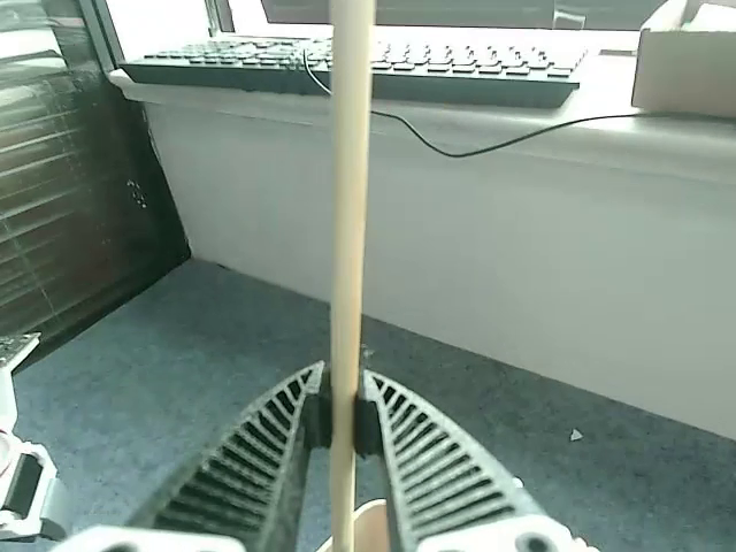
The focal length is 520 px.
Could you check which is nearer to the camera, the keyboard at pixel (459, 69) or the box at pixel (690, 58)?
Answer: The box
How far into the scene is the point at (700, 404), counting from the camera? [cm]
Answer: Around 43.4 cm
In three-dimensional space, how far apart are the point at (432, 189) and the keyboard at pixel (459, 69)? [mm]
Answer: Around 106 mm
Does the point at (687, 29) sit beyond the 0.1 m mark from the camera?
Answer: Yes
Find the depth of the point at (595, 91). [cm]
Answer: Around 40.2 cm
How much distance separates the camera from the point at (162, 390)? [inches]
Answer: Around 22.4 in
